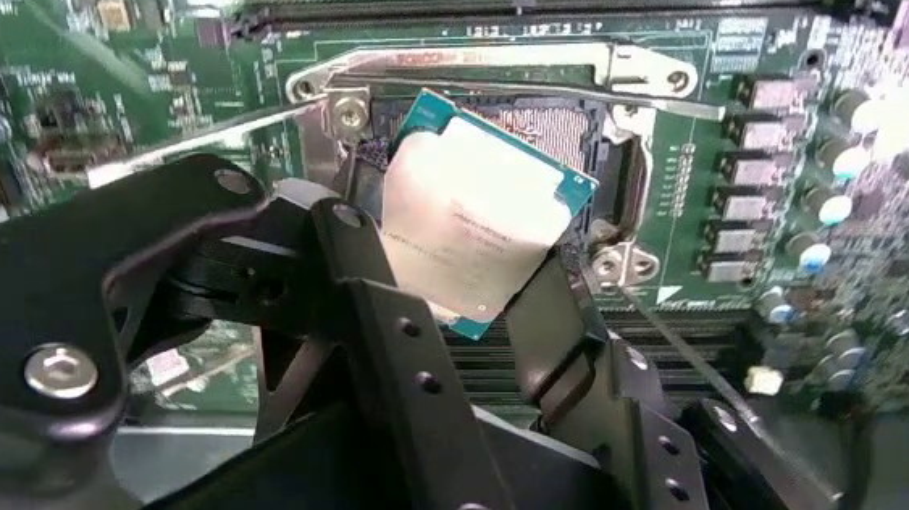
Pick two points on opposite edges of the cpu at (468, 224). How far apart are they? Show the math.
Real size ~ 4.2 cm
Edges: (384, 178), (540, 263)
Size in the image = sqrt((540 - 384)**2 + (263 - 178)**2) = 178 px
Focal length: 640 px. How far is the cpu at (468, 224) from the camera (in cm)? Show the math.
Distance = focal length * real size / size in the image = 640 * 4.2 / 178 = 15.1 cm
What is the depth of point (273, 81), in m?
0.164
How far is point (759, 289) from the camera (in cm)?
19.2
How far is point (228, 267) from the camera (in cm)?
10.4
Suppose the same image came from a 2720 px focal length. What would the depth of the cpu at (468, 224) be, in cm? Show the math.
Distance = focal length * real size / size in the image = 2720 * 4.2 / 178 = 64.2 cm
